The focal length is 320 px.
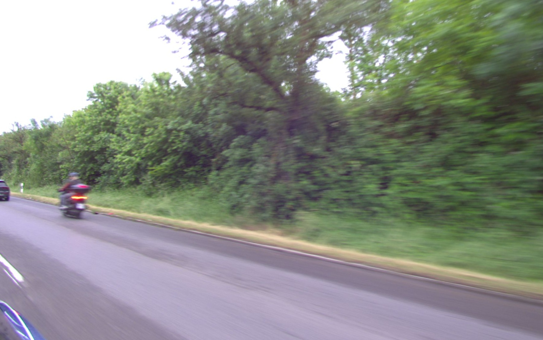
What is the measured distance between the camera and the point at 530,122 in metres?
7.90

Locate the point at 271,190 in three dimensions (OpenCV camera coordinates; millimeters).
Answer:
(-6, 713, 11623)

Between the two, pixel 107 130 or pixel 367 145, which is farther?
pixel 107 130

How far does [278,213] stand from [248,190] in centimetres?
313

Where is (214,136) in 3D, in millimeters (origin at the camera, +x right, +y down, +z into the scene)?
(-2673, -1544, 14925)

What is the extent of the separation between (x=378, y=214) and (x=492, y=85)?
4923mm

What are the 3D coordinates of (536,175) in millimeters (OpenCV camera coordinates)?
(5960, 119, 7032)

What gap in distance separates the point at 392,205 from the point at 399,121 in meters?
3.84

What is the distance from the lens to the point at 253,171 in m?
13.8

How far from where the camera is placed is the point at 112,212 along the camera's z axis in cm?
1390

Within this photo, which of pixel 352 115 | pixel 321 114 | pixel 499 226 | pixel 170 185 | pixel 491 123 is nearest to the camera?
pixel 499 226

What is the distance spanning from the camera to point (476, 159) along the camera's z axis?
823 cm

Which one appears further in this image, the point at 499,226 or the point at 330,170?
the point at 330,170

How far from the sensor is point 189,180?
1842 cm

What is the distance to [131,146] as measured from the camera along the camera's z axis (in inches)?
762

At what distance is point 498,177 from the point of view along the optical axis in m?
7.55

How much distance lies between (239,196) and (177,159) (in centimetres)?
634

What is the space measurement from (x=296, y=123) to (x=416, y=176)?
4332mm

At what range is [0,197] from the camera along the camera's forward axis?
64.0 feet

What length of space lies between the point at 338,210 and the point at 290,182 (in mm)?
1873

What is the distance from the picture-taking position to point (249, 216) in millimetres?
11208

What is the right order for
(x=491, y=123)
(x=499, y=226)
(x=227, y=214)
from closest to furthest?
1. (x=499, y=226)
2. (x=491, y=123)
3. (x=227, y=214)
